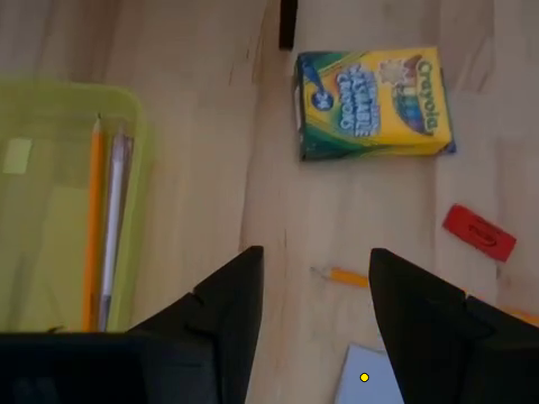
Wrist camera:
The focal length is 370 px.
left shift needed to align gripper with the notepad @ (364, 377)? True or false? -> false
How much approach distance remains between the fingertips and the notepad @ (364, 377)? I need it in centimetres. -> 9
